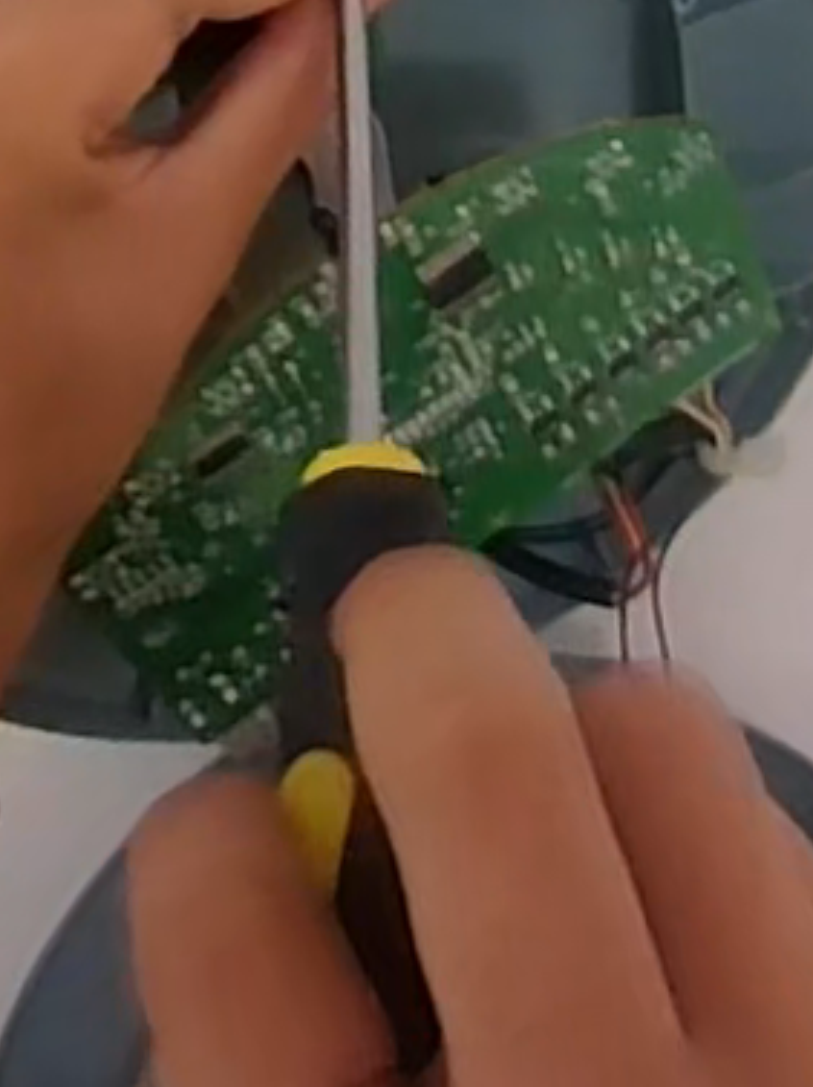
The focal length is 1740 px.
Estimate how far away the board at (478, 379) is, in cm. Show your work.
Opposite edges: (104, 630), (725, 165)
True size ≈ 14.8 cm
Apparent size = √((725 − 104)² + (630 − 165)²) = 776 px
Distance from the camera = focal length × true size / apparent size = 1740 × 14.8 / 776 = 33.2 cm
